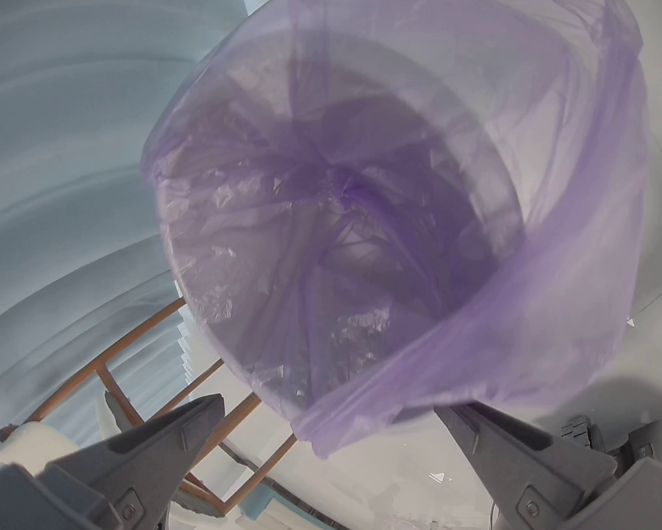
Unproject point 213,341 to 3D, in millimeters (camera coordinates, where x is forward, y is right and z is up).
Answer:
(171, -98, -62)

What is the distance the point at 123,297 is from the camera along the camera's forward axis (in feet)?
1.593

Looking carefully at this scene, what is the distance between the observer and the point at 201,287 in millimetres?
181

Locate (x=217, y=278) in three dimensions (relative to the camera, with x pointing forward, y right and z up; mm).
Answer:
(190, -101, -10)

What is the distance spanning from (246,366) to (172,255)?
0.108 metres

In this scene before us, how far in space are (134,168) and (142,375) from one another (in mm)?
1057

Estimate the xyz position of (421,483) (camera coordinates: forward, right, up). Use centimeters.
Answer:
(53.2, 30.9, -72.5)

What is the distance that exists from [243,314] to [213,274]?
0.145 ft

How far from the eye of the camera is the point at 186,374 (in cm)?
134.3

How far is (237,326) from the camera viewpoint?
182 mm

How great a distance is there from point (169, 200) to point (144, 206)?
35.3 centimetres

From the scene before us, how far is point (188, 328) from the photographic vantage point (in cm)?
90.6

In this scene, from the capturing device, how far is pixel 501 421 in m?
0.048

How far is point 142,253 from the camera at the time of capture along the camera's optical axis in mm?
501

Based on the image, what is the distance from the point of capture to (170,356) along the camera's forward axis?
101.3 centimetres

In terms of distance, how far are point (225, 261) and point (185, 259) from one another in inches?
1.40

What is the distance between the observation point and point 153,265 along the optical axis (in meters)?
0.545

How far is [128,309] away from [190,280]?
592 mm
